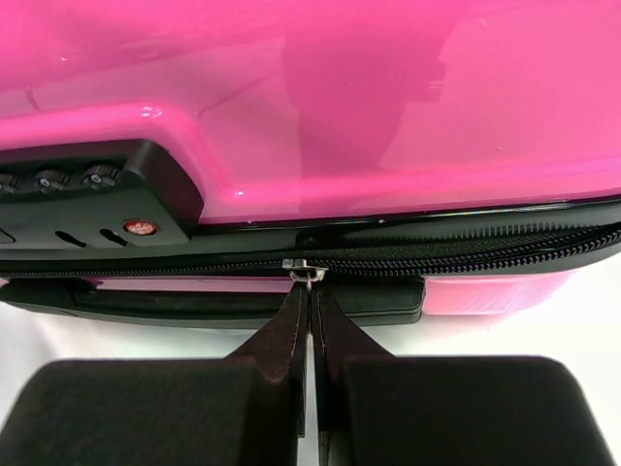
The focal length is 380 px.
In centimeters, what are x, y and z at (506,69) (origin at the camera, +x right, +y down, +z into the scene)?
(4.0, -3.6, 8.0)

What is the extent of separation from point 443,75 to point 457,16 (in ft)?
0.044

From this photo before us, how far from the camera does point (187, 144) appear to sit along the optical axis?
0.099m

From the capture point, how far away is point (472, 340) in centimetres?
21.7

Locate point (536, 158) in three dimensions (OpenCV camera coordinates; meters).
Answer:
(0.058, -0.021, 0.100)

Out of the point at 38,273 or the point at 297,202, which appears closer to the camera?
the point at 297,202

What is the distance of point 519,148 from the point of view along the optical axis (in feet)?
0.319

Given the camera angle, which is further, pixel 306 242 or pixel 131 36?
pixel 306 242

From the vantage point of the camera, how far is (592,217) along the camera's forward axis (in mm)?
112

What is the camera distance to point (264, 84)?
3.32 inches

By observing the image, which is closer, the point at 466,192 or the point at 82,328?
the point at 466,192

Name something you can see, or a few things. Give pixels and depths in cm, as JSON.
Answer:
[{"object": "black zipper", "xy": [486, 249], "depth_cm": 12.3}]

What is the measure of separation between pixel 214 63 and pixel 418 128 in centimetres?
5.0

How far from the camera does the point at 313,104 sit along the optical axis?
8.9 centimetres

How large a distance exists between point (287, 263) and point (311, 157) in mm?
43

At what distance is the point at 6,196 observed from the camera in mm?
104

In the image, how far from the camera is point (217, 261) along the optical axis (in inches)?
5.37

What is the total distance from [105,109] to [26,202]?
39 millimetres
